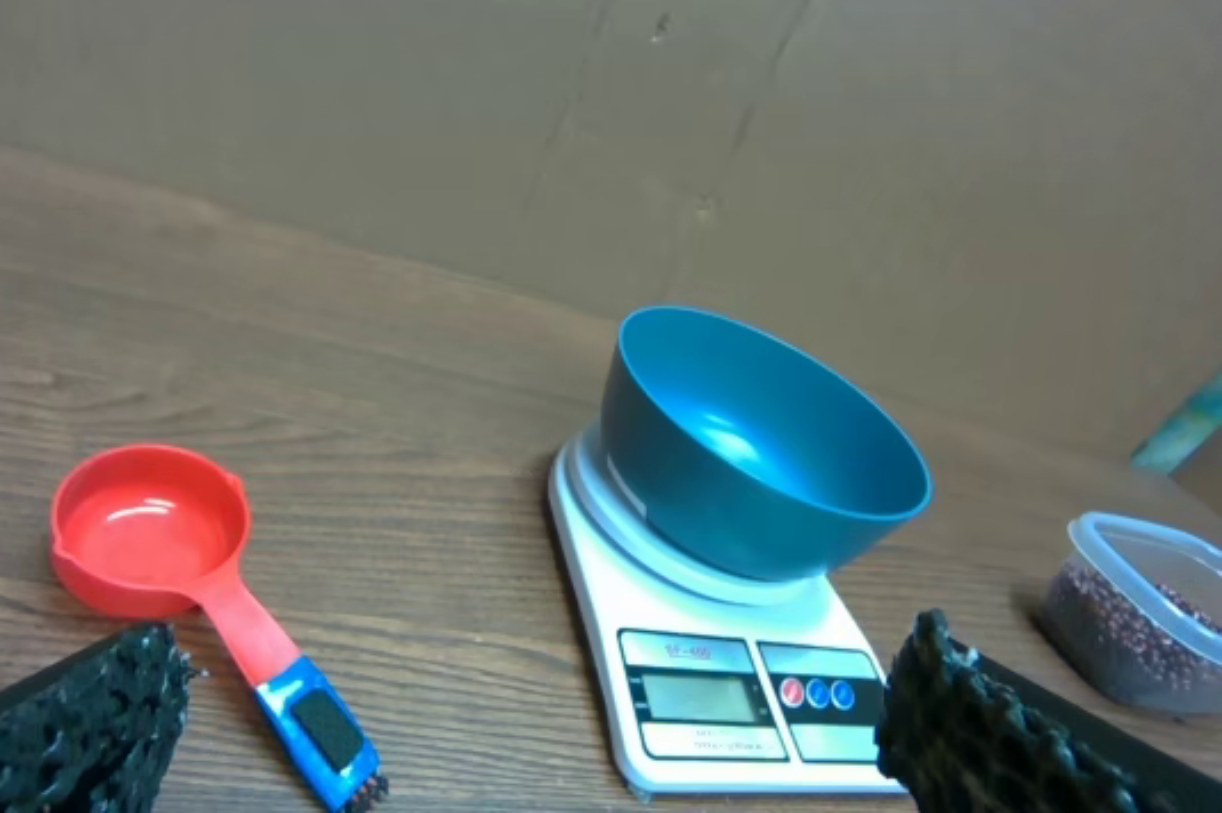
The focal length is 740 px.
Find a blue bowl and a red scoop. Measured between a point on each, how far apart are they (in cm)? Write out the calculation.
Blue bowl: at (725, 494), depth ≈ 30.9 cm
Red scoop: at (151, 517), depth ≈ 28.2 cm
Difference in the image plane ≈ 22.5 cm
Depth difference = 30.9 - 28.2 = 2.7 cm
Total distance = sqrt(difference in the image plane^2 + depth difference^2) = sqrt(22.5^2 + 2.7^2) = 22.7 cm
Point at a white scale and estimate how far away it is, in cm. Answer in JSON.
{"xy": [741, 677], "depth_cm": 32.2}
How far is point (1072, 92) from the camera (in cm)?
63.0
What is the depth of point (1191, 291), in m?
0.776
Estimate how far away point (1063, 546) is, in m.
0.623
